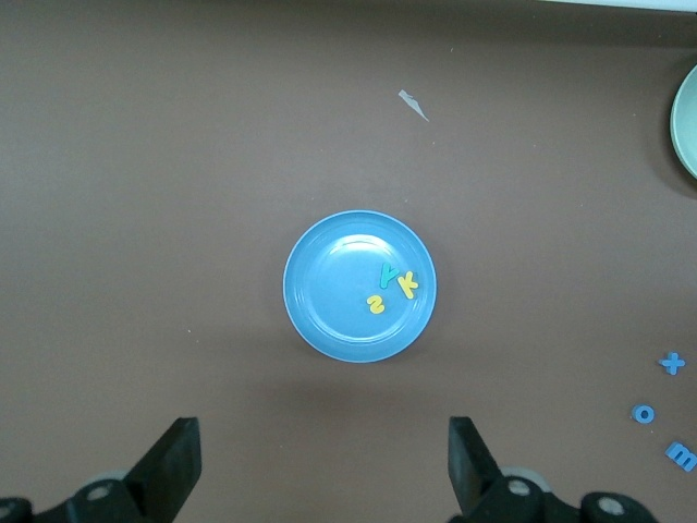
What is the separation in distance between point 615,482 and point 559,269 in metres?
0.302

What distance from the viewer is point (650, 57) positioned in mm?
557

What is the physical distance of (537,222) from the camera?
565 millimetres

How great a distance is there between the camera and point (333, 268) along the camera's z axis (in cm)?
56.2

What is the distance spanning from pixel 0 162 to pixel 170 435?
25.18 inches

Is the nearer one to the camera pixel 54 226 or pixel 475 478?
pixel 475 478

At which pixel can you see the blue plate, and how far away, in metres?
(328, 316), 0.562 metres

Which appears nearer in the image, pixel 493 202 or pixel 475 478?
pixel 475 478

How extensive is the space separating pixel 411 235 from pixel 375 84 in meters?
0.210

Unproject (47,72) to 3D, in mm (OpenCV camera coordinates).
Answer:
(-414, -263, 568)

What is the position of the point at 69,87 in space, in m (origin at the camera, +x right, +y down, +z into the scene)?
(-0.384, -0.242, 0.569)

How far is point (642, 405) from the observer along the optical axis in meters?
0.568

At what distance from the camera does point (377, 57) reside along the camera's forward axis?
562 millimetres

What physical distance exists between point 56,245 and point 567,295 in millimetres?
701

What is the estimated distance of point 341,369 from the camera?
57.3 cm

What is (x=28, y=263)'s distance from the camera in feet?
1.887

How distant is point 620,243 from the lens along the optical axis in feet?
1.852
